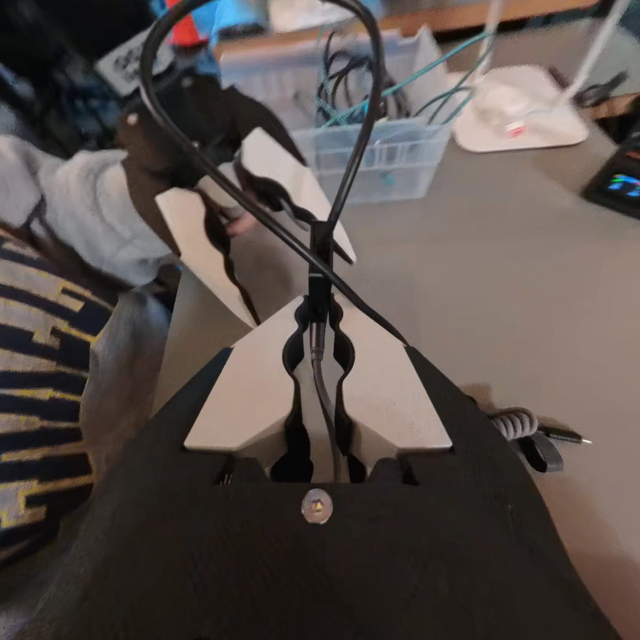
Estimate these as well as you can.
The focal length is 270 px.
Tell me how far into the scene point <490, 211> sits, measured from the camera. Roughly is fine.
around 13 in
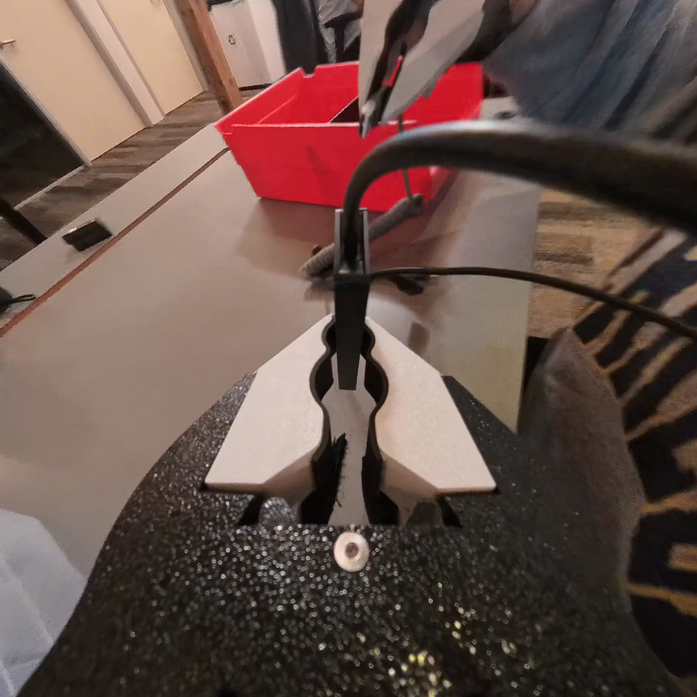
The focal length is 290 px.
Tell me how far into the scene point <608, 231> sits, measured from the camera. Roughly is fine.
around 49 in
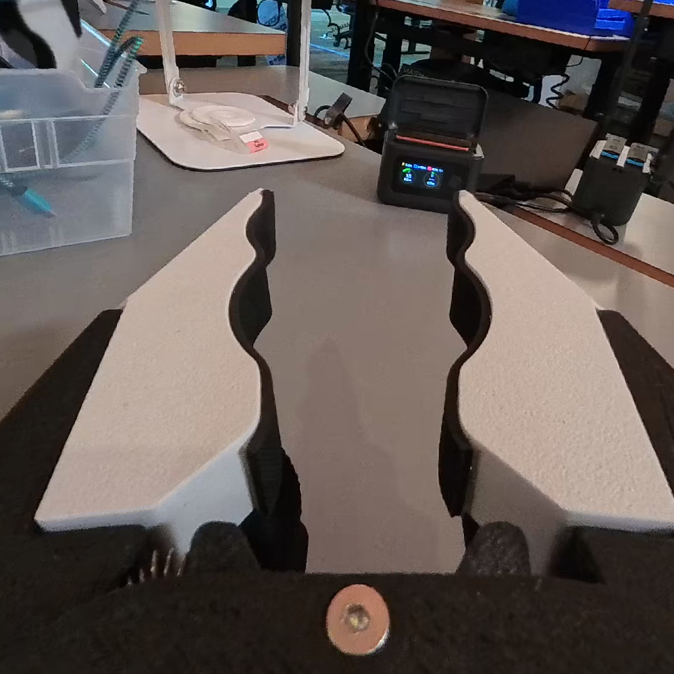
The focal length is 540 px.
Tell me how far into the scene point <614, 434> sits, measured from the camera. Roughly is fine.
around 3 in
